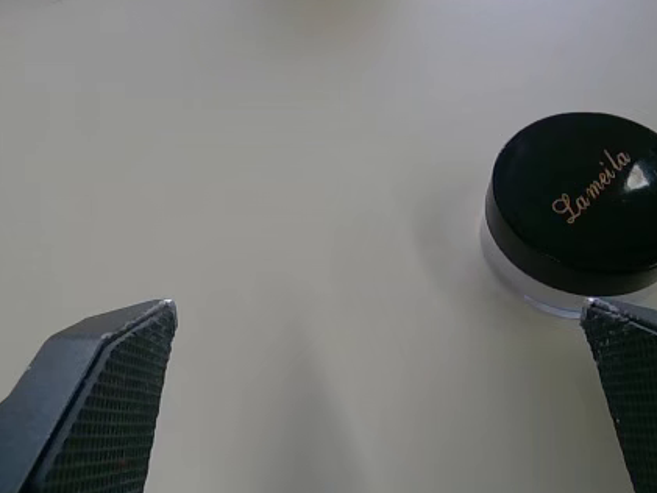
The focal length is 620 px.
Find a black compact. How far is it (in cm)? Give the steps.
Pixel: (593, 206)
Edges: (520, 292), (648, 129)
Size in pixels = √((648 − 520)² + (292 − 129)²) = 207 px
True size ≈ 5.5 cm
Distance = focal length × true size / size in pixels = 620 × 5.5 / 207 = 16.5 cm
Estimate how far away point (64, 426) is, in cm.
6.3
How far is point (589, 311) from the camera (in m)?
0.098
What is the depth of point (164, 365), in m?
0.097
